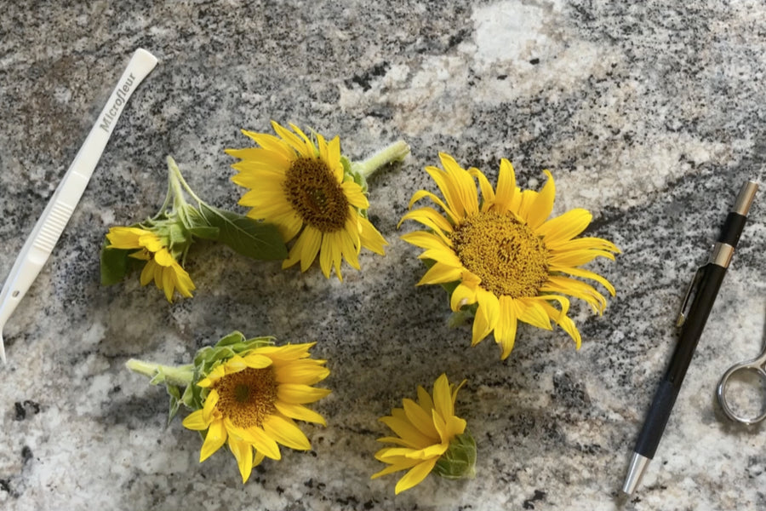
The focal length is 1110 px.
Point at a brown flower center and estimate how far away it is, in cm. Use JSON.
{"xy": [502, 254], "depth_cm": 45.9}
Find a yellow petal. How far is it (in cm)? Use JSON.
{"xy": [506, 325], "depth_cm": 45.1}
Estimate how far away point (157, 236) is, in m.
0.481
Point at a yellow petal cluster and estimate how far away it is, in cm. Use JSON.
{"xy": [505, 252], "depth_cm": 46.0}
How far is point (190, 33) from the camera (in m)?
0.514
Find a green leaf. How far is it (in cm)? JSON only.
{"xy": [245, 234], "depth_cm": 49.1}
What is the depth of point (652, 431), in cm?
49.2
